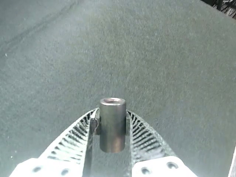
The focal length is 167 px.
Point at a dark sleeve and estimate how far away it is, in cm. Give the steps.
Position in the image: (112, 127)
Opposite edges: (100, 124), (126, 125)
Apparent size = √((126 − 100)² + (125 − 124)²) = 26 px
Actual size ≈ 1.8 cm
Distance = focal length × actual size ÷ apparent size = 167 × 1.8 ÷ 26 = 11.6 cm
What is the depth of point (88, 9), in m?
0.275
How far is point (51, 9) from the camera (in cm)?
26.1
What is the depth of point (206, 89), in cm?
24.5
